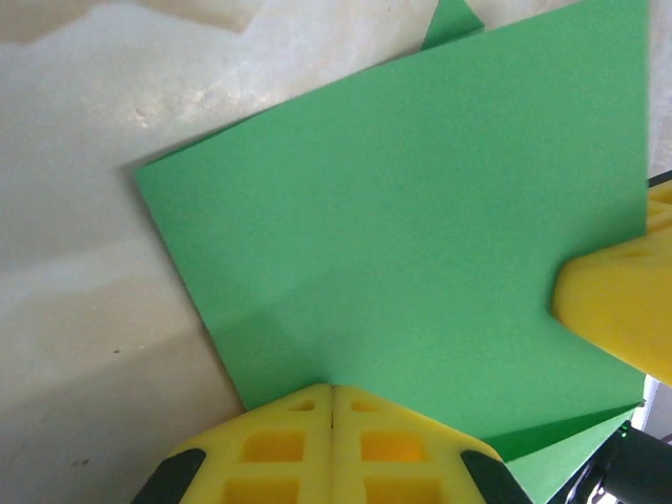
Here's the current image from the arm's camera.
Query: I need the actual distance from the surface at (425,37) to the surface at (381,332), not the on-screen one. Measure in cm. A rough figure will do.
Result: Roughly 6 cm.
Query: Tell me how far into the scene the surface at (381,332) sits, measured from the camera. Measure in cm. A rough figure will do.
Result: The surface at (381,332) sits about 9 cm away.
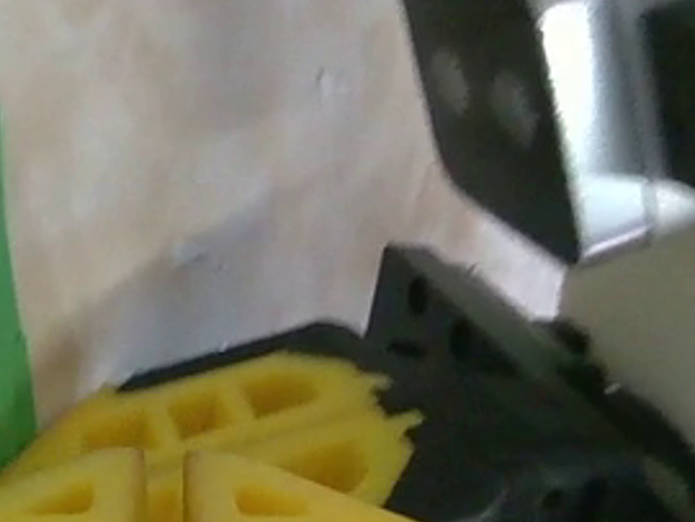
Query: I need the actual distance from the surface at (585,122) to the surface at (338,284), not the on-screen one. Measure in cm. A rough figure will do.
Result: Roughly 12 cm.
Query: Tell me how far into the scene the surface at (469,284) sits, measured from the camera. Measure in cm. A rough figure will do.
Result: The surface at (469,284) sits about 18 cm away.
